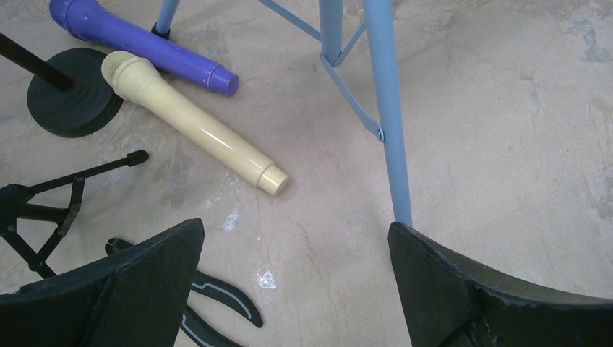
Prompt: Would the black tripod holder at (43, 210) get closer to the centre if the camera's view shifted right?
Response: no

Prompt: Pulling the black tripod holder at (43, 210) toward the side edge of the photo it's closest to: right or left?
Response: left

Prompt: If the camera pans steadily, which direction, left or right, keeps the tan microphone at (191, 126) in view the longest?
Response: left

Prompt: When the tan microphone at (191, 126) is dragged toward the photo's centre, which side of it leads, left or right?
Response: right

